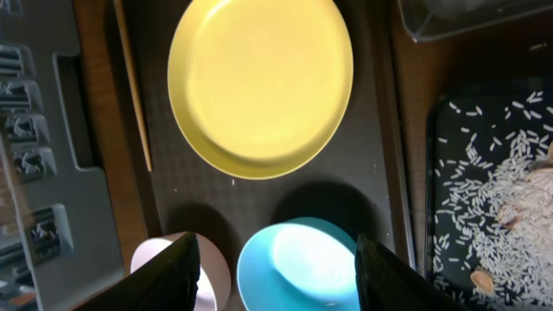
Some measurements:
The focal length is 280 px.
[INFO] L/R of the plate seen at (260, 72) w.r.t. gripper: left
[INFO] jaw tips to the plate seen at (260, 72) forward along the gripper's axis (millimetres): 198
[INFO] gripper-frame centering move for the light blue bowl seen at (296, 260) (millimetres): 21 to the right, 137 down
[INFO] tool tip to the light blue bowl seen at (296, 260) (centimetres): 19.4
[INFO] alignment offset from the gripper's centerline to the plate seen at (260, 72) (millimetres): 14 to the left, 32 up
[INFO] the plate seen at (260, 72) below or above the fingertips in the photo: above
